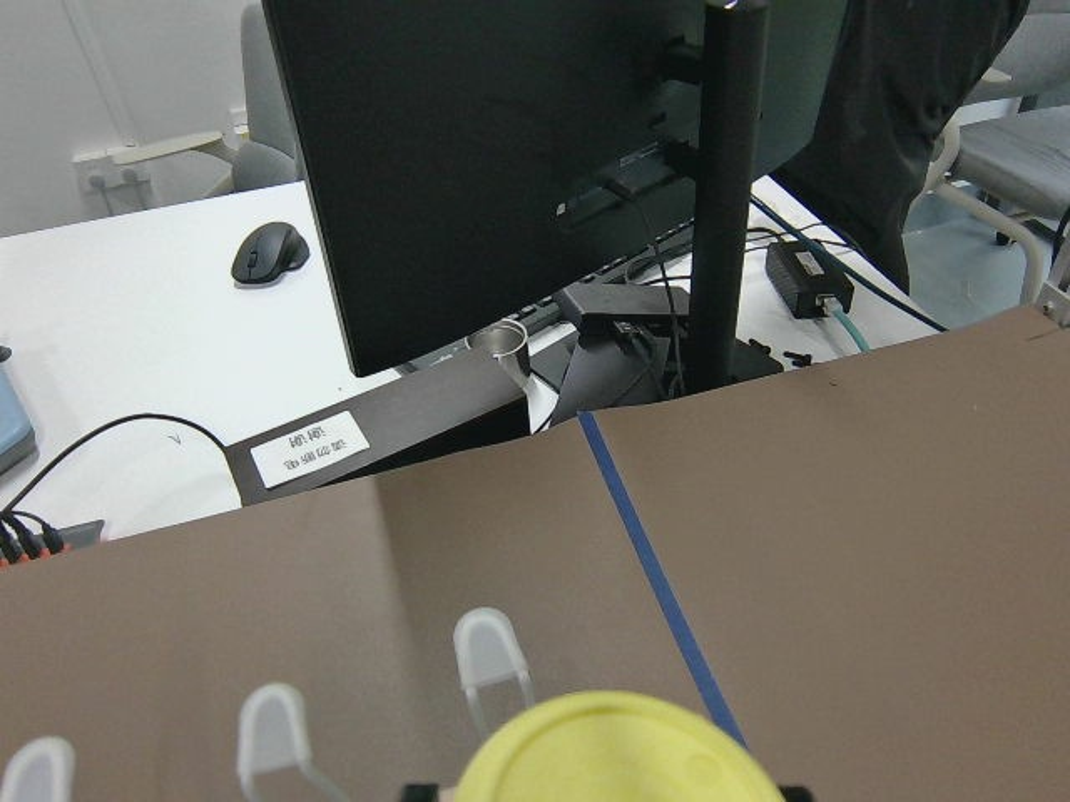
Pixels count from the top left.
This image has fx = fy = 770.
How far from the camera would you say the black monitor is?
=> The distance from the camera to the black monitor is 47.9 cm.
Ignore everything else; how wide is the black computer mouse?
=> The black computer mouse is roughly 8.8 cm across.
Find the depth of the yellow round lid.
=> The distance from the camera to the yellow round lid is 17.1 cm.
